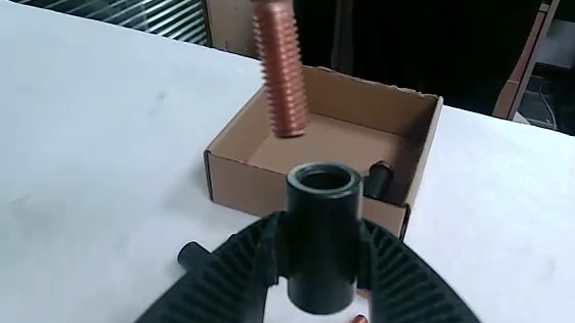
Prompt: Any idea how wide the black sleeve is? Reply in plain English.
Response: Maybe 0.023 m.

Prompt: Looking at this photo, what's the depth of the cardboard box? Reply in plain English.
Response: Roughly 0.328 m from the viewpoint.

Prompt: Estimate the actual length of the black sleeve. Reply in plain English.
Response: Probably 0.045 m.

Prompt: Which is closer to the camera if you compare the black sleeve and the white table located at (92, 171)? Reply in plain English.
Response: It's the black sleeve.

